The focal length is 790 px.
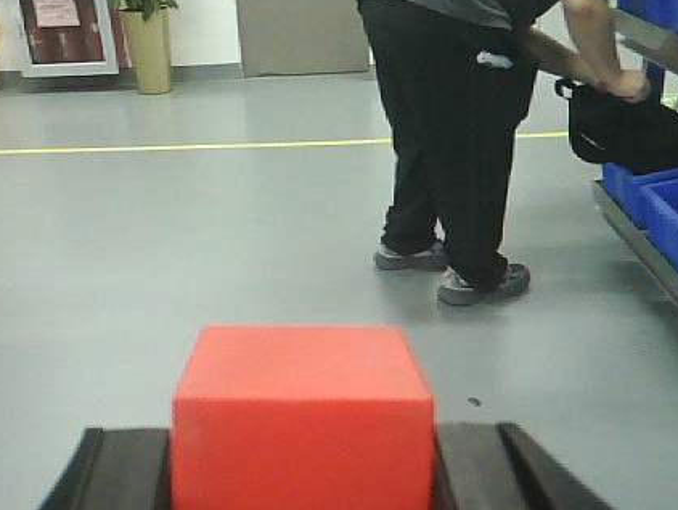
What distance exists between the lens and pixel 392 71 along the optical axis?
6.565ft

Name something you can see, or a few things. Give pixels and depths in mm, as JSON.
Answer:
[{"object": "red block", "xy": [304, 477], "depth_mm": 100}]

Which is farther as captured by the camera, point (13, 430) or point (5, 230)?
point (5, 230)

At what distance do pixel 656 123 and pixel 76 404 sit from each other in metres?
1.619

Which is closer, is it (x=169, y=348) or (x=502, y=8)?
(x=502, y=8)

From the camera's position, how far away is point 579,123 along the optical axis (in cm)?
215.7

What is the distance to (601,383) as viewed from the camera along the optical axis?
1.874 metres

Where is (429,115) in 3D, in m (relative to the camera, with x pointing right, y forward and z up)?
(0.219, 1.944, 0.340)

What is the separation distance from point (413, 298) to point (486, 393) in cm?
48.4

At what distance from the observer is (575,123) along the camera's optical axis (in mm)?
2166

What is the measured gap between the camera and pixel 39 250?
2714 mm

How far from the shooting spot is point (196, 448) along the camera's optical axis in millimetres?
99

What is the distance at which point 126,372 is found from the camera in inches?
78.26

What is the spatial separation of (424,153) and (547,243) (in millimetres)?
714

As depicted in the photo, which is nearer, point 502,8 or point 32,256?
point 502,8

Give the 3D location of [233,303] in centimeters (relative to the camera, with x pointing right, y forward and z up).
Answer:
(-30.7, 230.0, -14.0)

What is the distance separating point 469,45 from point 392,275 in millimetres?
804

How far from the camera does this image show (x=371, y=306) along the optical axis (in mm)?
2245
